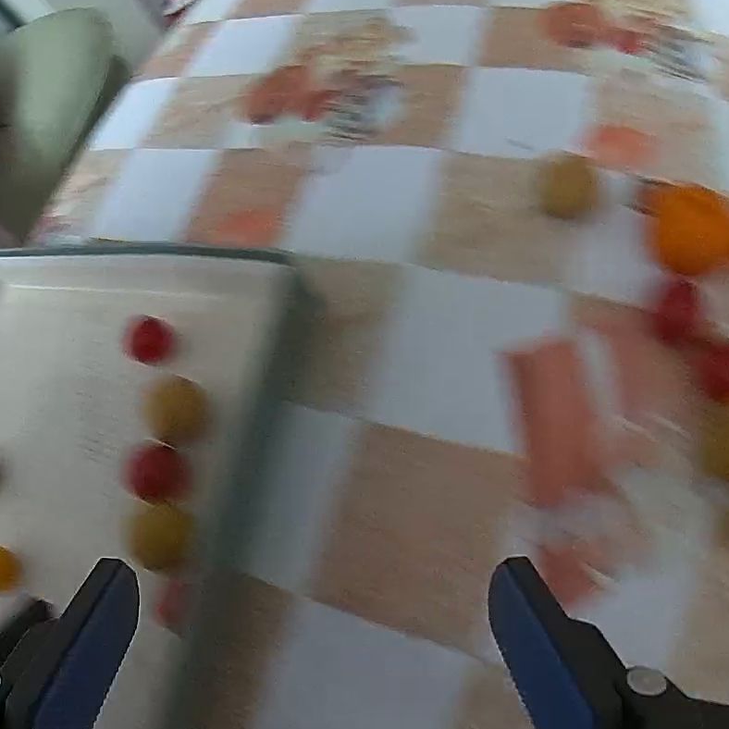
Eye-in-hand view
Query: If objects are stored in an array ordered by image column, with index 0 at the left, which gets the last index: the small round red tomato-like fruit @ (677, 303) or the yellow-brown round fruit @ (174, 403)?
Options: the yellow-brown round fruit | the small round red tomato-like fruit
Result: the small round red tomato-like fruit
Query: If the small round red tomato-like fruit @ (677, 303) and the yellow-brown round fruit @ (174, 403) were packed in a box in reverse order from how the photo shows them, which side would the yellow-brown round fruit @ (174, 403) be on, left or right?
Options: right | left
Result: right
